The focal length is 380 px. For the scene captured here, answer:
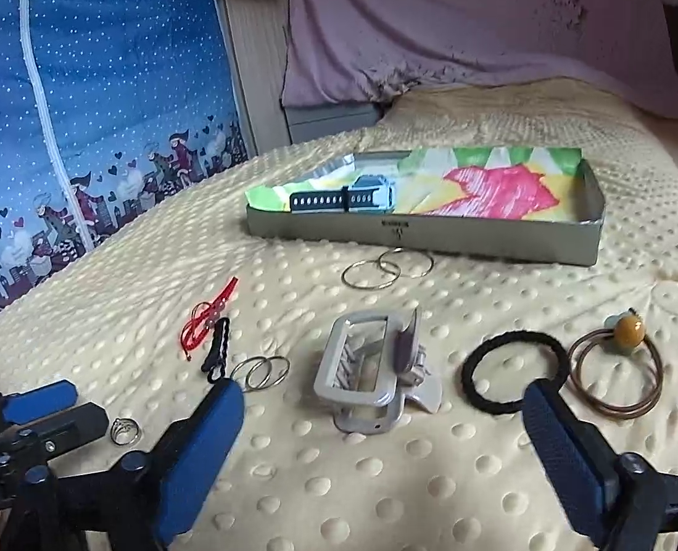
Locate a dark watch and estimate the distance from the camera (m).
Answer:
(343, 200), 0.335 m

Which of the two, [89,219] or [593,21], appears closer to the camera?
[89,219]

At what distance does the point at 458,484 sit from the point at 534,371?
0.243ft

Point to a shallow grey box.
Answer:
(427, 240)

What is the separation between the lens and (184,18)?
0.984 metres

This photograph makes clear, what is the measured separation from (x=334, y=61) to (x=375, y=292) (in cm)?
144.6

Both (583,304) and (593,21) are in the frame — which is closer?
(583,304)

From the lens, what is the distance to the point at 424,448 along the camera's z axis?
0.147 meters

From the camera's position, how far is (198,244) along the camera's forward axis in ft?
1.370

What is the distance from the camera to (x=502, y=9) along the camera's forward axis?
4.000ft

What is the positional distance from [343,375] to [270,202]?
0.292 metres

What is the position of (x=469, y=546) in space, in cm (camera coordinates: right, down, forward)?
(4.4, 9.9, 10.6)

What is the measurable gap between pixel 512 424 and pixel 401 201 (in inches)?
12.42

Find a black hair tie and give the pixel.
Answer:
(513, 369)

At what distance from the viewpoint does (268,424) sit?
18.3cm

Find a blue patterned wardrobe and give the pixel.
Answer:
[38,110]

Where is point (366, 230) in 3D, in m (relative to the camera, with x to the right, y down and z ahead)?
(0.023, -0.039, 0.324)

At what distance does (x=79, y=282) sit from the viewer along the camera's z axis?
39.2cm

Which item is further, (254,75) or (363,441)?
(254,75)

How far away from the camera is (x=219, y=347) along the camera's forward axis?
0.246 meters

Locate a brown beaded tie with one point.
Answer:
(618, 369)

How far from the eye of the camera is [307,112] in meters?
1.523
